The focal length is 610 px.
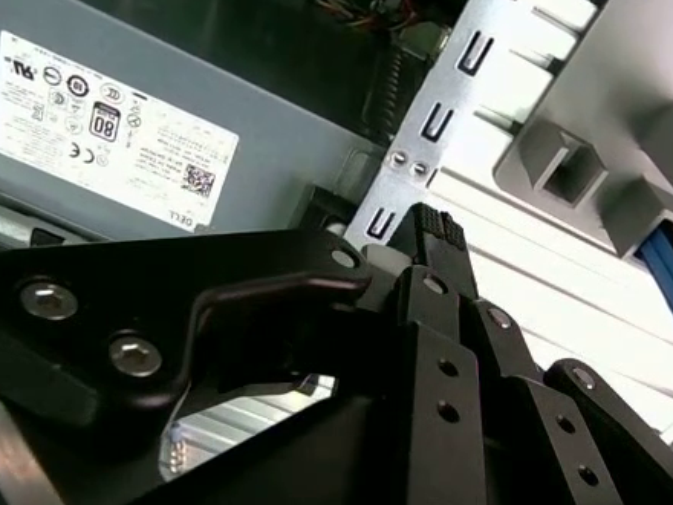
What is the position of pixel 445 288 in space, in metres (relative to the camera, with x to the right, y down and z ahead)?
(0.023, 0.008, 0.125)

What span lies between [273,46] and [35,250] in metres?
0.169

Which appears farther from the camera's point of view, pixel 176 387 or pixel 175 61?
pixel 175 61

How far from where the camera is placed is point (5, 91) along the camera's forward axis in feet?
0.679

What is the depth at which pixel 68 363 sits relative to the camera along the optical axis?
0.227 ft

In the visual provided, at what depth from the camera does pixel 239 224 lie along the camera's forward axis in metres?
0.221

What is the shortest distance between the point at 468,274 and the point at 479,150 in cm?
23.6

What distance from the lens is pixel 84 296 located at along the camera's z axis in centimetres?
8.0

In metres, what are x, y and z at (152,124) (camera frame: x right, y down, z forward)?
(-0.060, -0.042, 0.206)

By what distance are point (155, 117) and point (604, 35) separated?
9.43 inches

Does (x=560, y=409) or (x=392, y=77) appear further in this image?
(x=392, y=77)

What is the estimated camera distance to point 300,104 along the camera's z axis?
19.9cm

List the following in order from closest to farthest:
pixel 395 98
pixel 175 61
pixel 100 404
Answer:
pixel 100 404, pixel 175 61, pixel 395 98

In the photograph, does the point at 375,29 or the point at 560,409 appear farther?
the point at 375,29

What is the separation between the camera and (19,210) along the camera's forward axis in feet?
0.748

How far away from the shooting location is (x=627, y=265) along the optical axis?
38.7 centimetres

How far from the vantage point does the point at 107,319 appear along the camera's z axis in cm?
7.8

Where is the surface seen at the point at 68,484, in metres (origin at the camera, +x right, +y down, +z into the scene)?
(-0.030, 0.026, 0.068)

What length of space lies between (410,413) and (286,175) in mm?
141

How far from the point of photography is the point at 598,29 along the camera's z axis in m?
0.314

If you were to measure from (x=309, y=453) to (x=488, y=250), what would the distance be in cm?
33.4

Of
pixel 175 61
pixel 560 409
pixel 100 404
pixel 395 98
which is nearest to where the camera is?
pixel 100 404

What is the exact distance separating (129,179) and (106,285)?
0.143 metres
